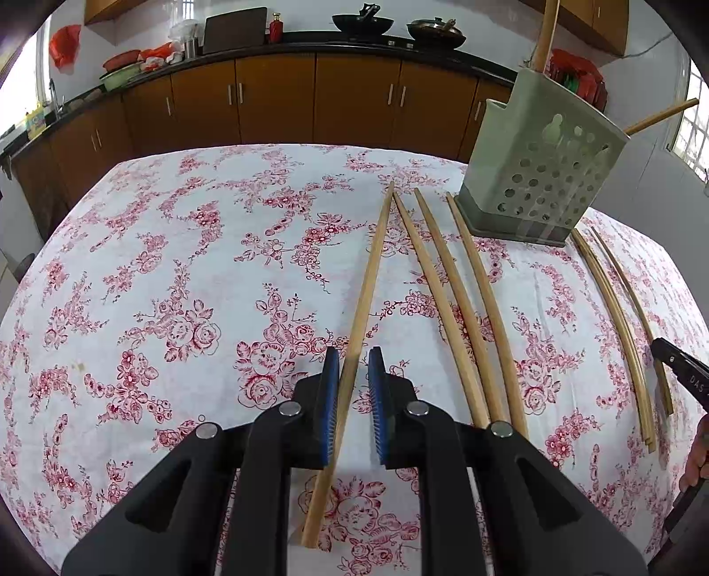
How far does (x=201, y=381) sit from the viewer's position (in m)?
0.114

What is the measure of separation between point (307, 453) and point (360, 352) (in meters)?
0.073

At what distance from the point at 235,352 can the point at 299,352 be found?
0.033 m

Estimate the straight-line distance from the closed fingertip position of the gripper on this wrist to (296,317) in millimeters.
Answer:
38

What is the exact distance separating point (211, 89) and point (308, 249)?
1359 mm

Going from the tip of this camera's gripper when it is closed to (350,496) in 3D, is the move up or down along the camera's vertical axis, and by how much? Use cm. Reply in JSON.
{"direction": "down", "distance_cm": 5.2}

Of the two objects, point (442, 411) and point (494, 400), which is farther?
point (494, 400)

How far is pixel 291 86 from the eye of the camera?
0.974 meters

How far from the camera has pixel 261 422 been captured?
6.9 cm

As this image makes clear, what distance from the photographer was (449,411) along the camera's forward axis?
4.63 inches

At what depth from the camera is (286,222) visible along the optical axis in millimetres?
193

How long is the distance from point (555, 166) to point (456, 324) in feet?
0.491

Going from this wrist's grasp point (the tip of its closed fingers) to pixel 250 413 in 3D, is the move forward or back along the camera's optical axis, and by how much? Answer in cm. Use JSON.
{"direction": "back", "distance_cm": 2.2}

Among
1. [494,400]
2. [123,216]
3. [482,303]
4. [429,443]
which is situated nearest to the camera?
[429,443]

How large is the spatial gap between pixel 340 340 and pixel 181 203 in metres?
0.191

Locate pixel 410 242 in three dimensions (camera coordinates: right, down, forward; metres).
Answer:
(0.041, -0.033, 0.193)

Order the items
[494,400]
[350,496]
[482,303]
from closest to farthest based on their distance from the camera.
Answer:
[350,496], [494,400], [482,303]

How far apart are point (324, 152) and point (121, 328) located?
0.829ft

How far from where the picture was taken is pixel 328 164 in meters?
0.252

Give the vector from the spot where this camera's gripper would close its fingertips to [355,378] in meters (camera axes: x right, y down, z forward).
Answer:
(0.001, 0.008, -0.005)

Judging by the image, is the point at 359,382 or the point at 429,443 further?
the point at 359,382

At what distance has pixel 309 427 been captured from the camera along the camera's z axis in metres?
0.073

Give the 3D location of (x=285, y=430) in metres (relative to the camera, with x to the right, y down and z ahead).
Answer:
(-0.019, 0.040, 0.068)

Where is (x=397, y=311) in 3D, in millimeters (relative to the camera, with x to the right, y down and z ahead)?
(25, 13, 153)

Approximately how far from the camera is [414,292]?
16.3 centimetres

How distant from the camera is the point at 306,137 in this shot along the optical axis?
1.193m

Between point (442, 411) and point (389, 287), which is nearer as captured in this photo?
point (442, 411)
